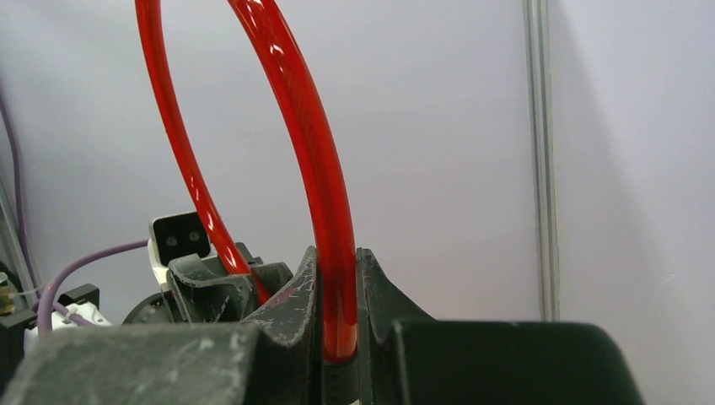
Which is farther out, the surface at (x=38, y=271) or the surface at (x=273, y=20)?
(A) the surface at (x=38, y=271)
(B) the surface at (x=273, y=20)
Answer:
(A)
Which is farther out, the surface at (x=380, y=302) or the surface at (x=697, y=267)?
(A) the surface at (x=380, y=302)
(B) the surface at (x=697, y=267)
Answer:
(B)
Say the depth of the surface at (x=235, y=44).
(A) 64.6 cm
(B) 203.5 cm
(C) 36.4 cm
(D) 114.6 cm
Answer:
(A)
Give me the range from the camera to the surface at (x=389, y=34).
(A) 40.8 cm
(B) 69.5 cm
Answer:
(B)
